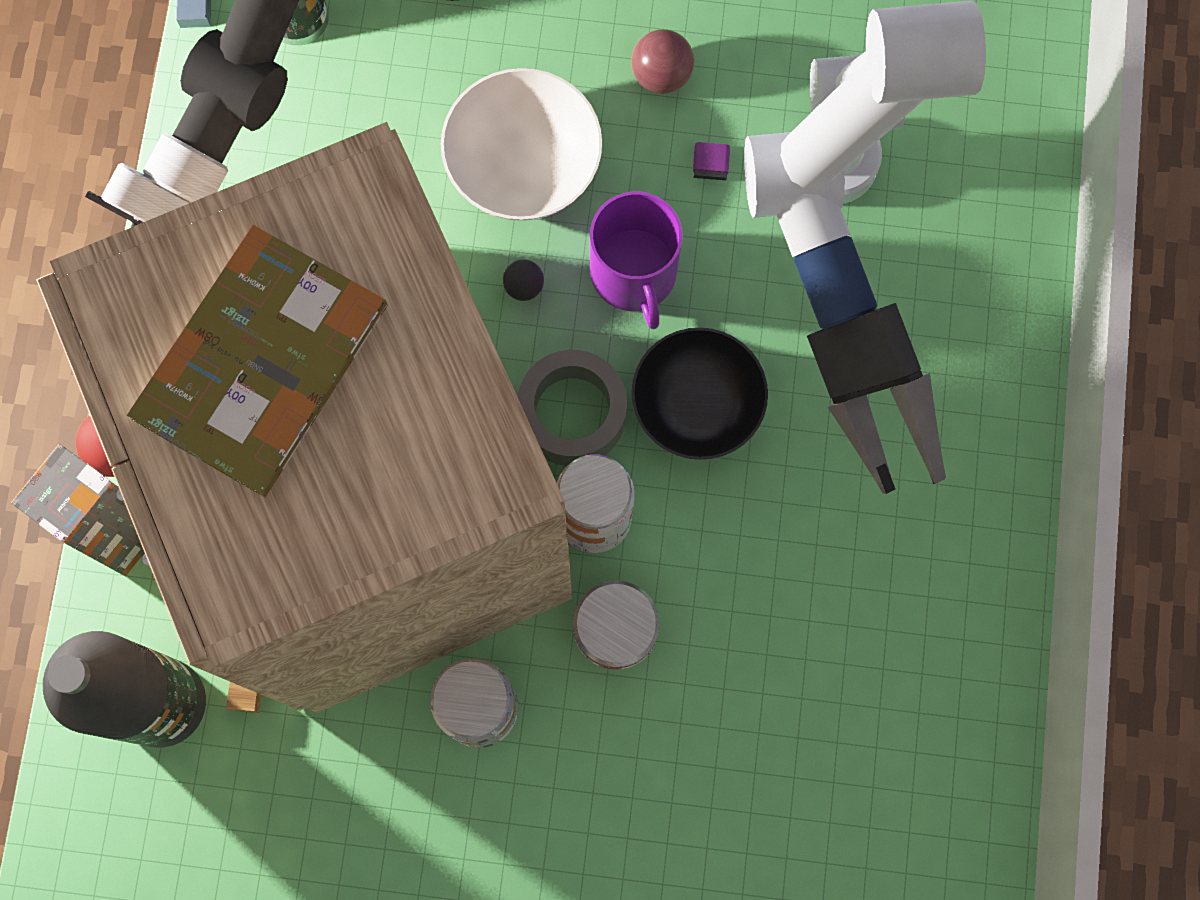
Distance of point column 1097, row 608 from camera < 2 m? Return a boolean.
True
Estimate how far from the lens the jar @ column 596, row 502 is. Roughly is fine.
1.6 m.
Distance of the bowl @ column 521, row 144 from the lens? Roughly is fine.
1.8 m.
